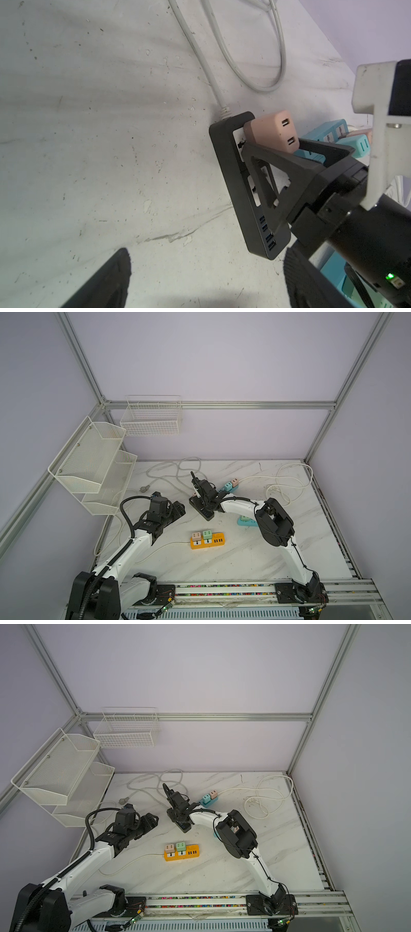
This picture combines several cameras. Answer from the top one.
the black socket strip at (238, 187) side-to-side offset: Right: 3.3 cm.
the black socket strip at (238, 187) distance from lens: 22.2 cm.
